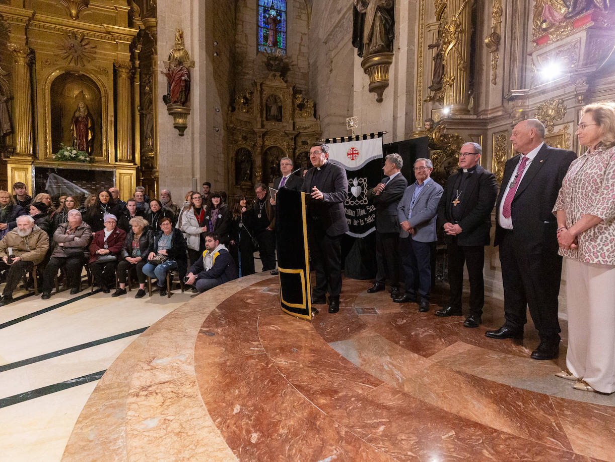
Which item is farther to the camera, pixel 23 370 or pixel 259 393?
pixel 23 370

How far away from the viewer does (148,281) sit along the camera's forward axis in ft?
17.1

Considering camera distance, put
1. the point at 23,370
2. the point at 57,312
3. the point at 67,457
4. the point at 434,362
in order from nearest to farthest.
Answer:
1. the point at 67,457
2. the point at 434,362
3. the point at 23,370
4. the point at 57,312

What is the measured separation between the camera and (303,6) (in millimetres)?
14038

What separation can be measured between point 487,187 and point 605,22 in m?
1.77

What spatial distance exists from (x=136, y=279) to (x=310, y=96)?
34.5 feet

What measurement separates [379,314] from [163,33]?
8.48 metres

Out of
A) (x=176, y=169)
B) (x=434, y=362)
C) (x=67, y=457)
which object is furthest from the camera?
(x=176, y=169)

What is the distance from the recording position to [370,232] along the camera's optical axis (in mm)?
4998

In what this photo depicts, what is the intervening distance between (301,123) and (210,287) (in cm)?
991

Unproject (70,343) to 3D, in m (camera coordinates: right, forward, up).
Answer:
(-2.27, 3.46, -1.08)

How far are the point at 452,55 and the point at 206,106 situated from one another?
625 centimetres

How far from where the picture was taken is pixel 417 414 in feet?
5.68

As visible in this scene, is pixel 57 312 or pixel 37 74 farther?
pixel 37 74

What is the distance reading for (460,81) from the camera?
492cm

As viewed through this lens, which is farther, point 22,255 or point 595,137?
point 22,255

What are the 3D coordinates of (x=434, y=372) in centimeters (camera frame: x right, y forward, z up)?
(75, 216, -84)

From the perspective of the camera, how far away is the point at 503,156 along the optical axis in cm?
457

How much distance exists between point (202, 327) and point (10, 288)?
3.74 metres

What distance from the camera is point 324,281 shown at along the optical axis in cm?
364

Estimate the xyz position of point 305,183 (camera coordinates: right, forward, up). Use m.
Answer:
(-0.01, 3.59, 0.47)

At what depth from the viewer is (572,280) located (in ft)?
6.97

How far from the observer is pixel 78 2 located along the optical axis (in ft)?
33.8
